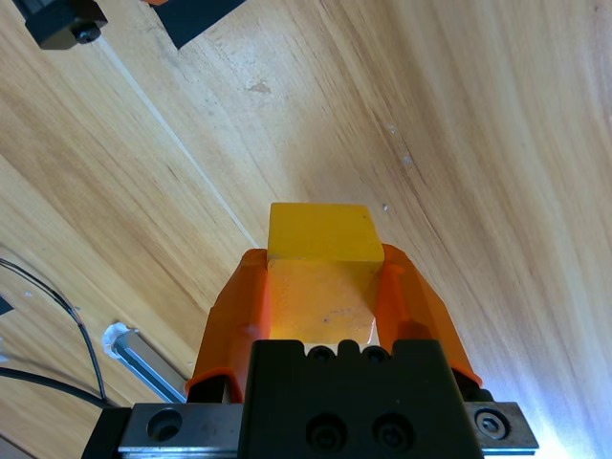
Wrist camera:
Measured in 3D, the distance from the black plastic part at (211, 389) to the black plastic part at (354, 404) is 3.5 cm.
